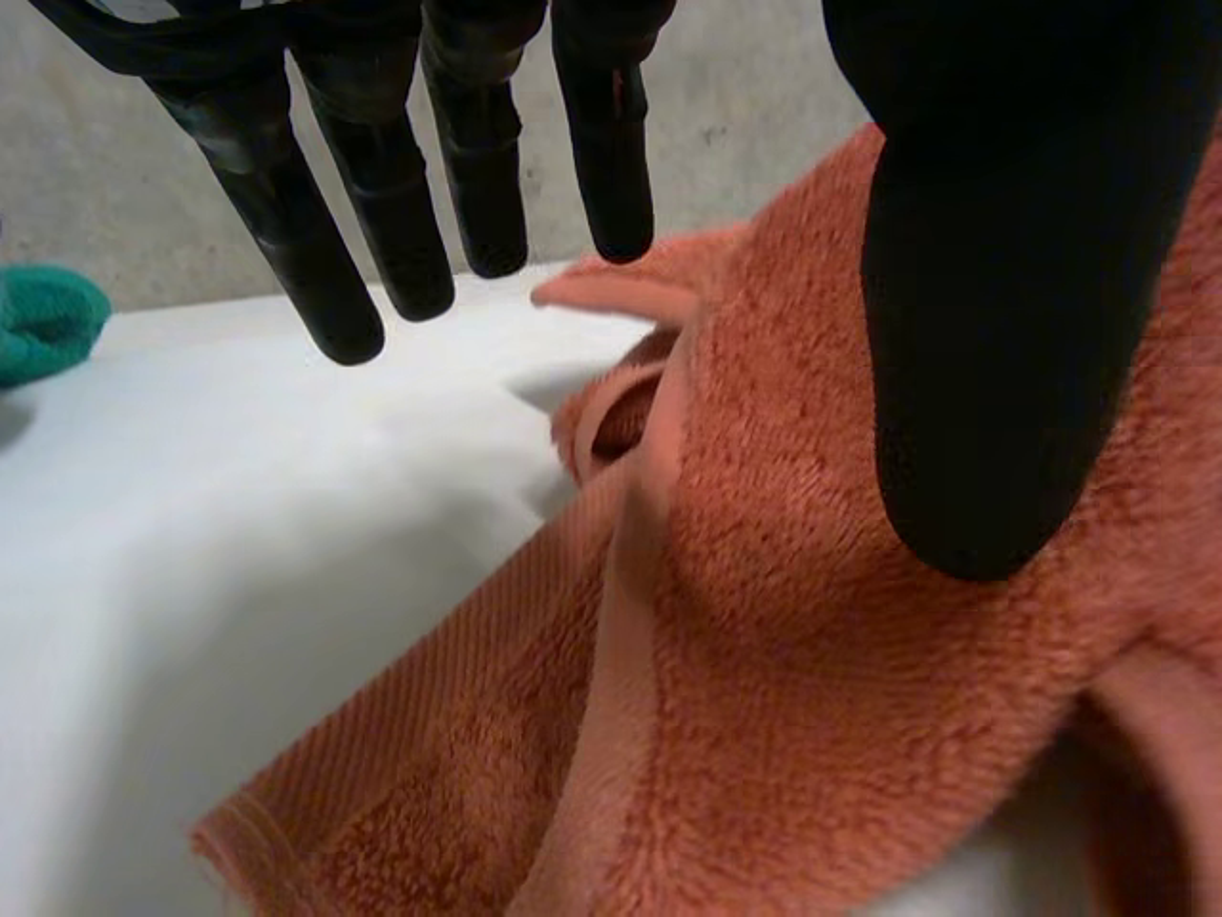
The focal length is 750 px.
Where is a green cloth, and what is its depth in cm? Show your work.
Location: (52, 314)
Endpoints: (55, 268), (55, 373)
Size in pixels = 373 - 268 = 105 px
True size ≈ 4.8 cm
Depth = focal length * true size / size in pixels = 750 * 4.8 / 105 = 34.3 cm
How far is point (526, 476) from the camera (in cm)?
22.6
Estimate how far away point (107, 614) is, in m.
0.164
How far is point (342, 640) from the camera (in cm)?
15.5
